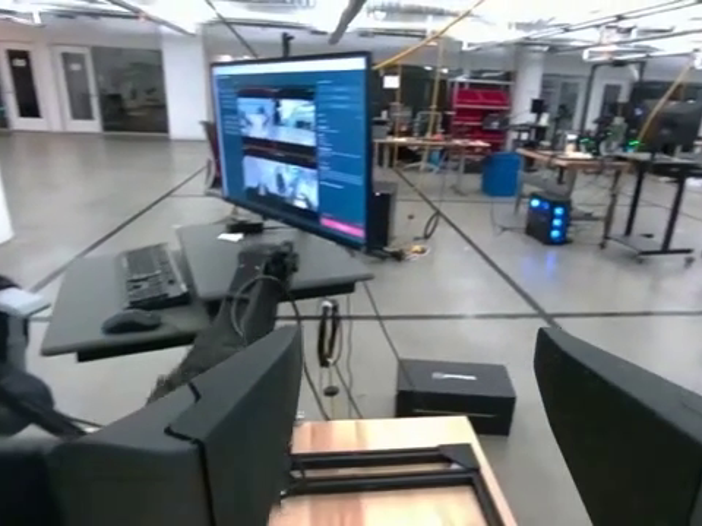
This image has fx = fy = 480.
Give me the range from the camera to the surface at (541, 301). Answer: The estimated depth of the surface at (541, 301) from the camera is 356.8 cm.
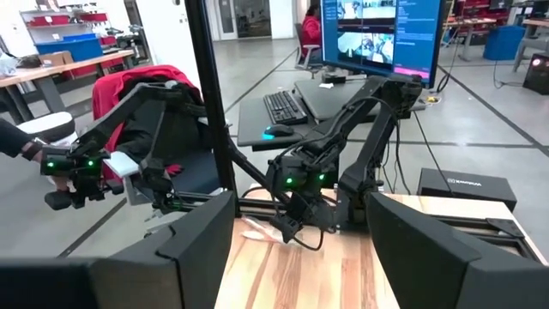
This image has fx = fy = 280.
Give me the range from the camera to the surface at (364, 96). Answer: The estimated depth of the surface at (364, 96) from the camera is 59.0 cm.
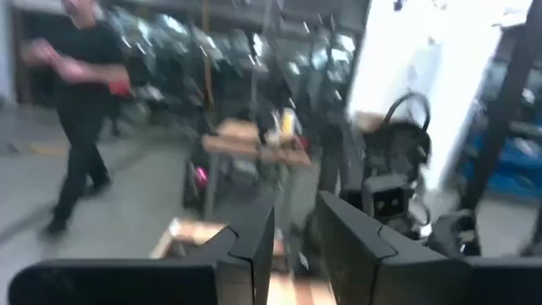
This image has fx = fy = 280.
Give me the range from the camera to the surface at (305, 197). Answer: The estimated depth of the surface at (305, 197) from the camera is 322.8 cm.
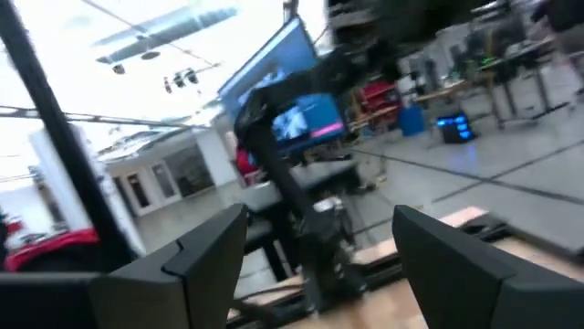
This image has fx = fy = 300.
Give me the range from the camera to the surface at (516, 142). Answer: The estimated depth of the surface at (516, 142) from the camera is 367.7 cm.
